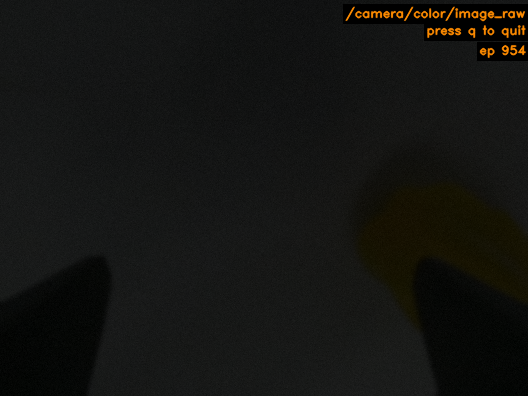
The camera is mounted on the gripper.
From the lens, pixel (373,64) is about 221 millimetres away.
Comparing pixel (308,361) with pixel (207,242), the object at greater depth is pixel (308,361).
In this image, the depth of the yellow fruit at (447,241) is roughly 235 millimetres.
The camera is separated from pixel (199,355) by 250 millimetres.
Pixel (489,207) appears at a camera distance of 247 millimetres.
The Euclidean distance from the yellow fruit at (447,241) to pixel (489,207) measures 30 millimetres.
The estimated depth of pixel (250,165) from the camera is 220 millimetres.
